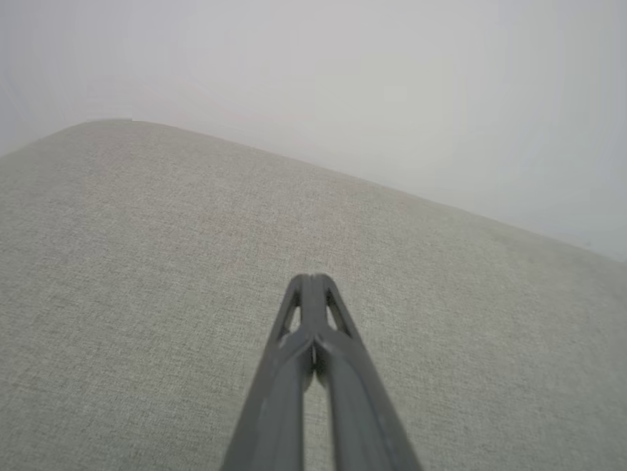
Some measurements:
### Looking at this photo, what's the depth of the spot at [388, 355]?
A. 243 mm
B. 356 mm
A

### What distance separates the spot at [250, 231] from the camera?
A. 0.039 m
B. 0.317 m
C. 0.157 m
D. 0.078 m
B

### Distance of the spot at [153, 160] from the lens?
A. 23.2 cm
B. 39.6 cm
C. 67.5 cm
B

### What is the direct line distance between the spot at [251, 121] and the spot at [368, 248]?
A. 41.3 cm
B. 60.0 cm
A

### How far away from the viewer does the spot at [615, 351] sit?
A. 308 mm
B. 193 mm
A

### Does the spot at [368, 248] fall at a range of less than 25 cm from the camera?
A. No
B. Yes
A

